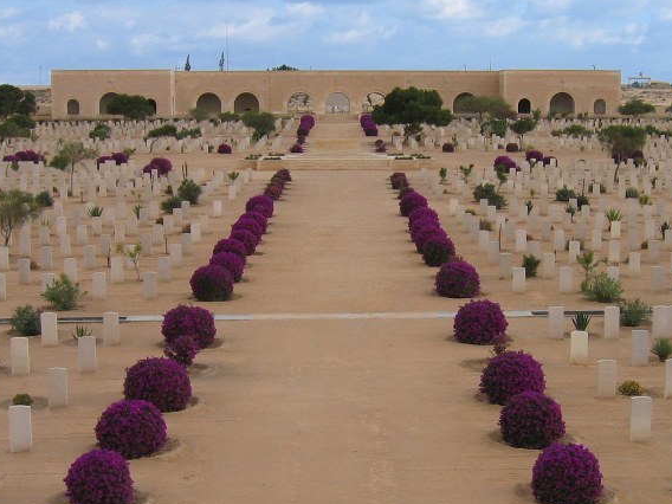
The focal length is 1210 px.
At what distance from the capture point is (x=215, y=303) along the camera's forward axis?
19.0 m

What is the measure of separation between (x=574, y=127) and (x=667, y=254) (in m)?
33.7

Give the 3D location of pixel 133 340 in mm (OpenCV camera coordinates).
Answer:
(-2698, 1174, 16201)

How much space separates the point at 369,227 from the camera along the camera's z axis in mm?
28647

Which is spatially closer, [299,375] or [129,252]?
[299,375]

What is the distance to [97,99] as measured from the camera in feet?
256

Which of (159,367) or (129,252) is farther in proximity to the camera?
(129,252)

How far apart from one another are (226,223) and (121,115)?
47.2 metres

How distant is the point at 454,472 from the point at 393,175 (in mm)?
28743

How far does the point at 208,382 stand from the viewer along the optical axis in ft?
45.0

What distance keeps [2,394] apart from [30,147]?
3943 cm

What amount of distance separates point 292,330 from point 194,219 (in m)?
13.2

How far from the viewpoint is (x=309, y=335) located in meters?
16.4

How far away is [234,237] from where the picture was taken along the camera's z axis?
23.5 metres

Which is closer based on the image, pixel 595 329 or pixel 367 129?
pixel 595 329

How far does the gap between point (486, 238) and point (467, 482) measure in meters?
14.9

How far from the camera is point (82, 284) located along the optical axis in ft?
69.3

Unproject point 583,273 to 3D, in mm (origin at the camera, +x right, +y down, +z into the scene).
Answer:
(4451, 393, 21705)

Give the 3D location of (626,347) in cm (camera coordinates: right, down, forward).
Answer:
(376, 123, 1560)

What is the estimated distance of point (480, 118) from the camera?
6603 centimetres

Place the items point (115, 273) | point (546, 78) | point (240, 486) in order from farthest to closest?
1. point (546, 78)
2. point (115, 273)
3. point (240, 486)

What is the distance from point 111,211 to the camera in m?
30.5

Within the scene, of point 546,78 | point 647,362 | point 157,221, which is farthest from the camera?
point 546,78
